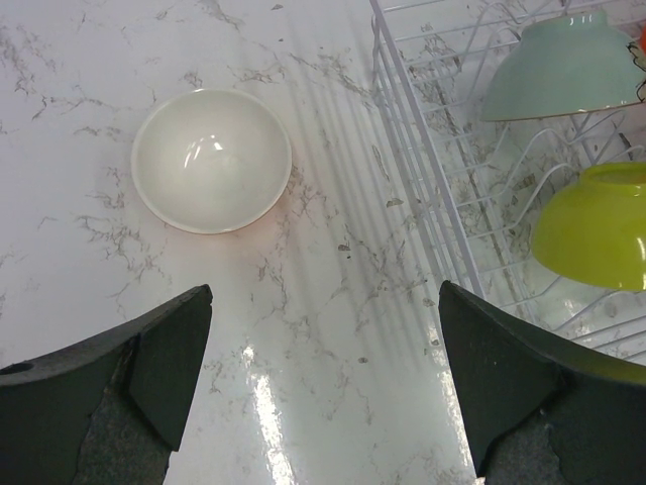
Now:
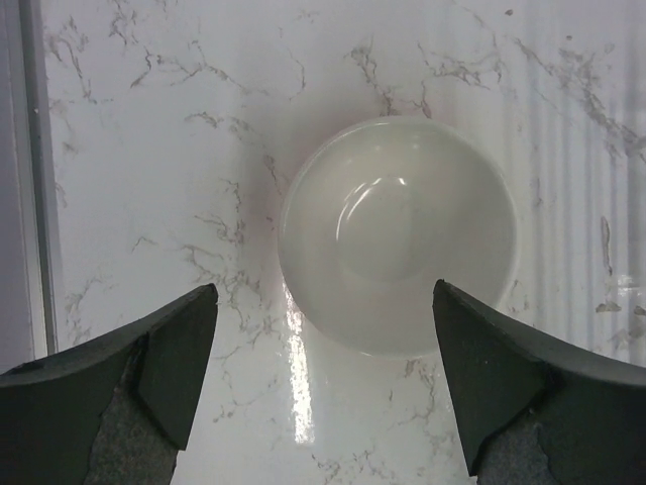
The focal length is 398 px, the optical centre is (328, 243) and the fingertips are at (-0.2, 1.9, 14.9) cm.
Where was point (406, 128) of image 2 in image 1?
[211, 95]
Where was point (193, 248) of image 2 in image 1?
[86, 217]
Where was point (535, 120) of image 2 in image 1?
[312, 96]
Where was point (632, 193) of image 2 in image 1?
[386, 127]
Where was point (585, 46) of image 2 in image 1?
[333, 51]
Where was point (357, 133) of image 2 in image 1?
[176, 102]
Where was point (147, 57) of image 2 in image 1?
[43, 99]
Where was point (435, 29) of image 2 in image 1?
[236, 55]
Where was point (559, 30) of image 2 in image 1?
[315, 45]
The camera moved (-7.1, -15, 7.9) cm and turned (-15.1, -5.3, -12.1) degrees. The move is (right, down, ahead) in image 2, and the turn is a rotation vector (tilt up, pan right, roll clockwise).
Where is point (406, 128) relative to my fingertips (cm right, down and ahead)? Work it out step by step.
Match in image 1: (211, 95)
Lens distortion: small
With the camera's turn undone = (211, 95) rotated by (15.1, 5.3, 12.1) degrees = (285, -57)
Disparity in y = -57 − 128 = -185 px
Pixels from centre = -57 − 243 = -300 px
Depth = (focal length × move down − pixels from centre × move ahead) ÷ disparity = (398 × (-15) − (-300) × 7.9) ÷ (-185) = (-5970 − (-2370)) ÷ (-185) = -3600 ÷ (-185) = 19.5 cm
Right of the camera = (x − centre x) × depth ÷ focal length = (406 − 328) × 19.5 ÷ 398 = 3.8 cm
Down from the camera = (y − centre y) × depth ÷ focal length = (128 − 243) × 19.5 ÷ 398 = -5.6 cm
Offset = (right, down, depth) − fingertips = (3.8, -5.6, 19.5) − (-0.2, 1.9, 14.9) = (4.0, -7.5, 4.6) cm
If I closed now, would that point be between the fingertips? no
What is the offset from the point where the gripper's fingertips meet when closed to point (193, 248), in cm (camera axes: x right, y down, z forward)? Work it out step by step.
Match in image 1: (86, 217)
Lens distortion: small
With the camera's turn undone = (86, 217) rotated by (15.1, 5.3, 12.1) degrees = (141, 63)
Disparity in y = 63 − 248 = -185 px
Pixels from centre = 63 − 243 = -180 px
Depth = (focal length × move down − pixels from centre × move ahead) ÷ disparity = (398 × (-15) − (-180) × 7.9) ÷ (-185) = (-5970 − (-1422)) ÷ (-185) = -4548 ÷ (-185) = 24.6 cm
Right of the camera = (x − centre x) × depth ÷ focal length = (193 − 328) × 24.6 ÷ 398 = -8.3 cm
Down from the camera = (y − centre y) × depth ÷ focal length = (248 − 243) × 24.6 ÷ 398 = 0.3 cm
Offset = (right, down, depth) − fingertips = (-8.3, 0.3, 24.6) − (-0.2, 1.9, 14.9) = (-8.1, -1.6, 9.7) cm
If I closed now, would that point be between the fingertips? no
